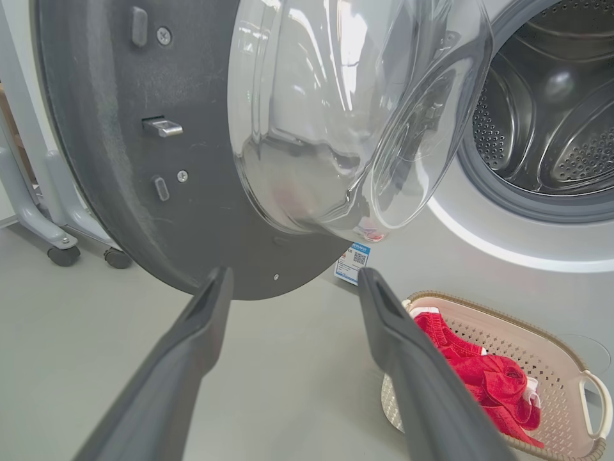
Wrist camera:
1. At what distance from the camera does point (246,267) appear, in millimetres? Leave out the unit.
276
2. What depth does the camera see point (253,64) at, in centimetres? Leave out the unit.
18.6
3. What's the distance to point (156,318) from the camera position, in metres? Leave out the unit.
0.599
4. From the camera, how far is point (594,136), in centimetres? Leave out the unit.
61.7
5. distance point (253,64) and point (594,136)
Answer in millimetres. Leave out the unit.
755
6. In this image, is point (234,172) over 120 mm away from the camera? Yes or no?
Yes.
